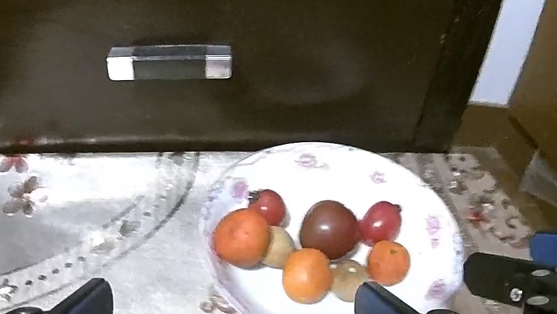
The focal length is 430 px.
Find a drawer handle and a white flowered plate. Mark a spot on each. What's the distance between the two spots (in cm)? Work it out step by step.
Drawer handle: pixel (169, 61), depth ≈ 30.0 cm
White flowered plate: pixel (420, 201), depth ≈ 30.7 cm
Offset in the image plane ≈ 21.4 cm
Depth offset = 30.7 - 30.0 = 0.7 cm
Straight-line distance = √(offset in the image plane² + depth offset²) = √(21.4² + 0.7²) = 21.4 cm
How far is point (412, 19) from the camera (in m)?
0.304
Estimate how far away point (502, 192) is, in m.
0.357
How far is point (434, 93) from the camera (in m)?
0.350
